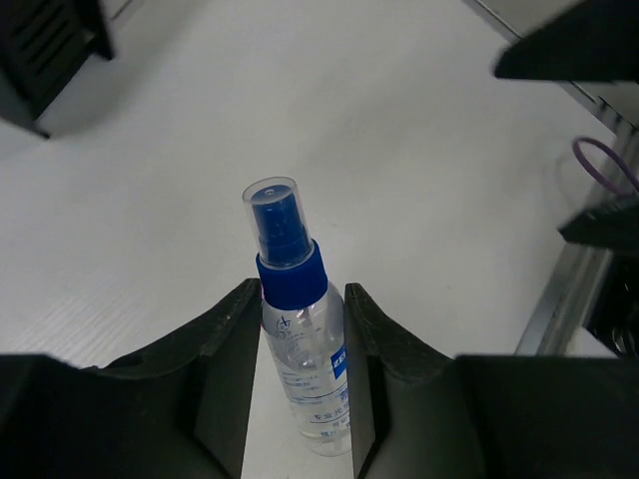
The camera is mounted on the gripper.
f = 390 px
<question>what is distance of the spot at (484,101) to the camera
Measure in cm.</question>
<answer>49.4</answer>
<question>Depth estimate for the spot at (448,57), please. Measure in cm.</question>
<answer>50.3</answer>
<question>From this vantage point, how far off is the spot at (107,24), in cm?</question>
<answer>33.7</answer>
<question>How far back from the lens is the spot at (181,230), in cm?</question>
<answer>33.8</answer>
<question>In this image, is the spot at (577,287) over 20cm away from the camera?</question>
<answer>Yes</answer>
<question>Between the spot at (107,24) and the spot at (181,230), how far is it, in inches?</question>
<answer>7.5</answer>
